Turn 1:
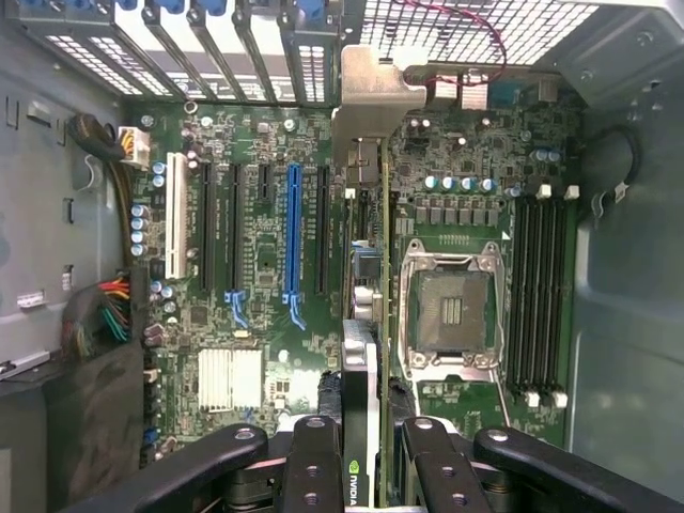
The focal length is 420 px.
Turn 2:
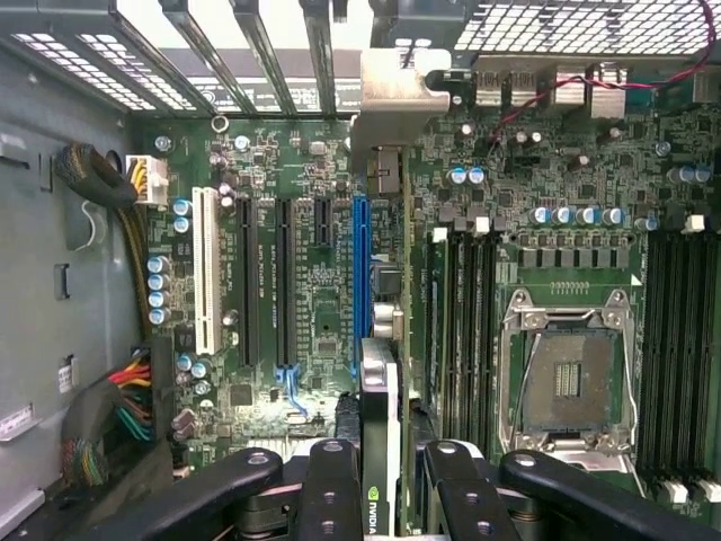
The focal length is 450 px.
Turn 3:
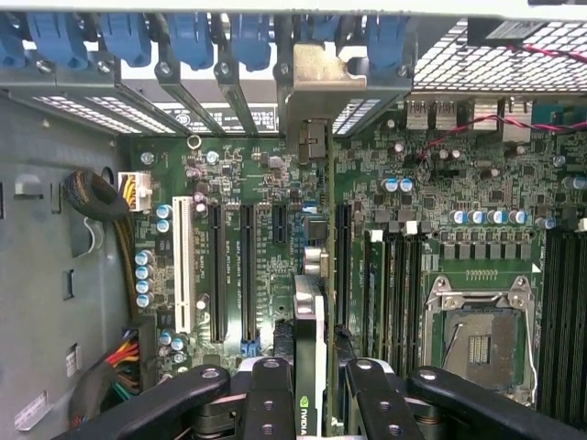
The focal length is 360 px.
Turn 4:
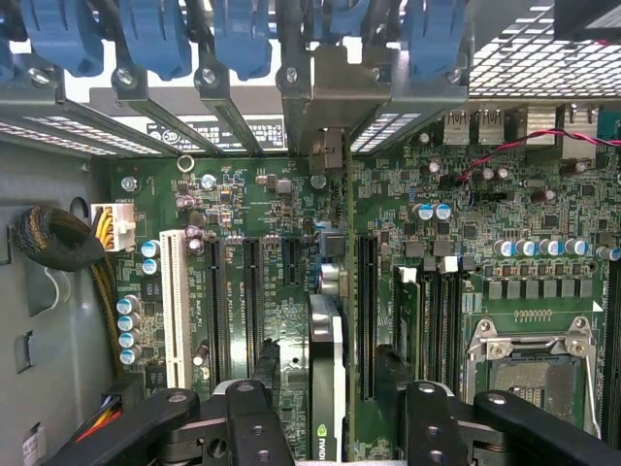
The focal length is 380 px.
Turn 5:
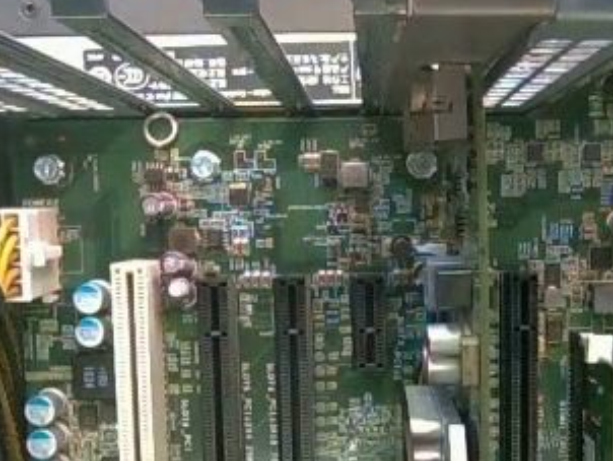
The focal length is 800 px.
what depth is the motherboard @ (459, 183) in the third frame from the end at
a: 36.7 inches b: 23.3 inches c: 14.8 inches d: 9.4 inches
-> d
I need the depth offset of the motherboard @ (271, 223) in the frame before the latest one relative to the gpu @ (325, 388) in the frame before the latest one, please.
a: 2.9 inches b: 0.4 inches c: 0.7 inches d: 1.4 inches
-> a
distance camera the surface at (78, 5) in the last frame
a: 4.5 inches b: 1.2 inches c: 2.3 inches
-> a
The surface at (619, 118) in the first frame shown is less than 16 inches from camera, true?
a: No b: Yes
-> b
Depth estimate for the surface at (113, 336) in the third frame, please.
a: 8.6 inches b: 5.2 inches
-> a
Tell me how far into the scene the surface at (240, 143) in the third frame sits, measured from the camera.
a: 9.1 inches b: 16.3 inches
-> a
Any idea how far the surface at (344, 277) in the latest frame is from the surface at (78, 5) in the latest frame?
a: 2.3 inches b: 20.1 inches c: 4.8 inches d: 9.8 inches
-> c
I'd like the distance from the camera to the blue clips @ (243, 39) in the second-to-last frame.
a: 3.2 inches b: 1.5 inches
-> a
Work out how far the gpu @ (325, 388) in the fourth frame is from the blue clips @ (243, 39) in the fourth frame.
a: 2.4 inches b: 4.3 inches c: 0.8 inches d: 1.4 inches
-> b
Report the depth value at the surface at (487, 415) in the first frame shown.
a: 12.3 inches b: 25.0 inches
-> a
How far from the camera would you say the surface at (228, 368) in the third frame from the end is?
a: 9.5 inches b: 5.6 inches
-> a
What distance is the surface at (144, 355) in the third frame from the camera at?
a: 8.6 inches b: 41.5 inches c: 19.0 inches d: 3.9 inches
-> a
